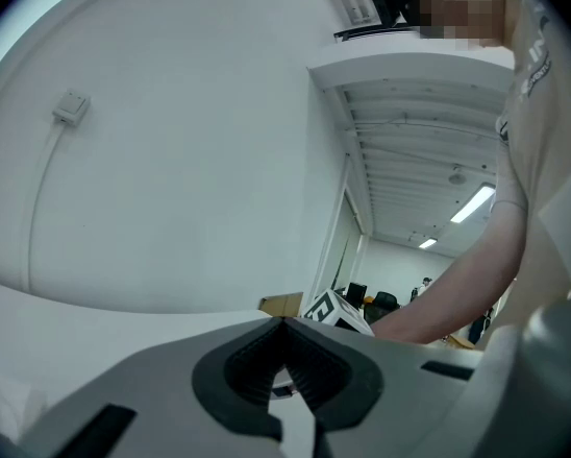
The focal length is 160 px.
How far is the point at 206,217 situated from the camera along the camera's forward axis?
0.55 meters

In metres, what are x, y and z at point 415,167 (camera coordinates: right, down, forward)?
(1.666, -0.822, 1.647)

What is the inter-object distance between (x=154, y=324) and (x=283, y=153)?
0.93 m

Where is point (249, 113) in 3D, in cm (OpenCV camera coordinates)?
(-15.6, -51.5, 60.8)

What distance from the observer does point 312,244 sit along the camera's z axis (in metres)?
1.36

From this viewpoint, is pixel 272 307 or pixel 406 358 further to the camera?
pixel 272 307

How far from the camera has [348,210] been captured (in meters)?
2.72

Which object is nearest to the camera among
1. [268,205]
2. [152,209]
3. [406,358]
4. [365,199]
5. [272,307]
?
[406,358]

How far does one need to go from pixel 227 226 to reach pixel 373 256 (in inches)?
165.96

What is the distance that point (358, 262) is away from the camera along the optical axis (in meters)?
3.93

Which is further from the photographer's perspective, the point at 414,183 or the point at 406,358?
the point at 414,183

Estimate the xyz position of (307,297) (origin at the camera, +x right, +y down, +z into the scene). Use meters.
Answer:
(0.232, 0.705, 1.512)

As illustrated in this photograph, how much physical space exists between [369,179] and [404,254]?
2.57 meters

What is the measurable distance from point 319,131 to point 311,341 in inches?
53.86

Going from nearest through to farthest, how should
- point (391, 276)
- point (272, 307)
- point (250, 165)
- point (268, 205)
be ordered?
1. point (250, 165)
2. point (268, 205)
3. point (272, 307)
4. point (391, 276)

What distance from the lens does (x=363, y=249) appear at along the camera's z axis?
4.00 meters

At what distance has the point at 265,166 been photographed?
2.459 ft

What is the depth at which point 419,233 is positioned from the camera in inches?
127.34

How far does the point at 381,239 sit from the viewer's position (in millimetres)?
3866

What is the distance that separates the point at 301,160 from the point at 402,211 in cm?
282.5

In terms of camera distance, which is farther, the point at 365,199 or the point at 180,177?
the point at 365,199

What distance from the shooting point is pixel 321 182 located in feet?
4.25

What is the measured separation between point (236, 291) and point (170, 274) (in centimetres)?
34.5
